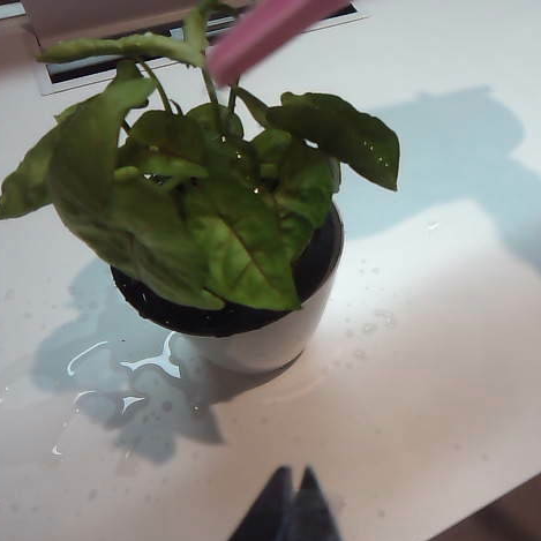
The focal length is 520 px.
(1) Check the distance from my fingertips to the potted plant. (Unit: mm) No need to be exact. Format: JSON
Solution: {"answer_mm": 145}
